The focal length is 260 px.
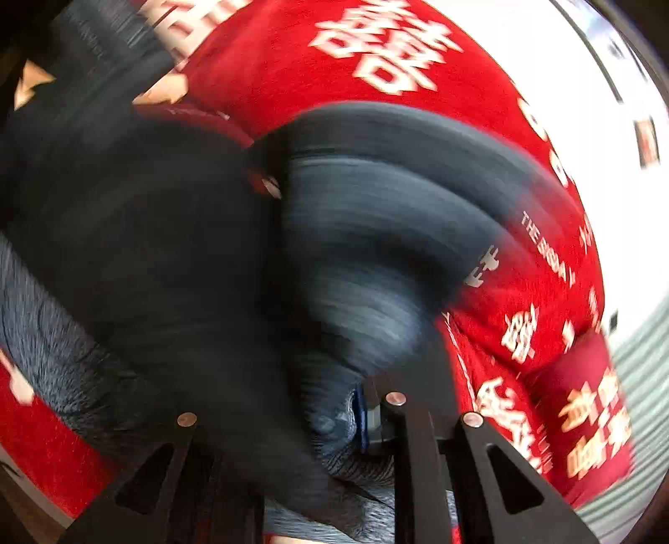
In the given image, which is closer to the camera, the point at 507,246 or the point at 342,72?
the point at 342,72

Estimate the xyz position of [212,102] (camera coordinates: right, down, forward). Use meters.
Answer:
(-0.226, -0.356, 0.369)

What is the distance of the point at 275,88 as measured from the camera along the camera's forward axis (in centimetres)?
34.8

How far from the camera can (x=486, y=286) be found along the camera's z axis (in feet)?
1.614

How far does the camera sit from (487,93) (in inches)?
13.21

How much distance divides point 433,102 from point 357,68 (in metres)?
0.151

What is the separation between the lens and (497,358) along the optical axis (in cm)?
54.5

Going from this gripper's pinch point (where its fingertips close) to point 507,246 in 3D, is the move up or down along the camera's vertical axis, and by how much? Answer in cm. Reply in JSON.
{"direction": "up", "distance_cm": 12.7}

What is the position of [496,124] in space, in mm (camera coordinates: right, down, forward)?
(342, -328, 361)

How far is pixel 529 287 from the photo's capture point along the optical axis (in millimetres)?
497

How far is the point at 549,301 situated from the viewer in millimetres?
508

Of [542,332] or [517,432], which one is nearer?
[517,432]

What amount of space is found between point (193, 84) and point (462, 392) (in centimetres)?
71.2

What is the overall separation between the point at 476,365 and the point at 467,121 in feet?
1.639

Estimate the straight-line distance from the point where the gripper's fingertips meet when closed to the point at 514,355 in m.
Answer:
0.633

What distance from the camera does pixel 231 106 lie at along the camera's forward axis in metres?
0.377

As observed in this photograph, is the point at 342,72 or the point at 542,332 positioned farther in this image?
the point at 542,332

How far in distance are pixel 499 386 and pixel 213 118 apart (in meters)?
0.794

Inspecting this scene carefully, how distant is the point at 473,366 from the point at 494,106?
54.4 centimetres

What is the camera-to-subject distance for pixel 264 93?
353 mm

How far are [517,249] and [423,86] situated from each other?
1.356 ft

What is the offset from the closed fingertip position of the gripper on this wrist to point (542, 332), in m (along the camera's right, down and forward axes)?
(0.601, 0.094, 0.402)

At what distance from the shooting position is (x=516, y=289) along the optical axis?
0.494 meters

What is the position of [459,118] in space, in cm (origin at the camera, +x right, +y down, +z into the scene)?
(24.8, -31.7, 36.5)
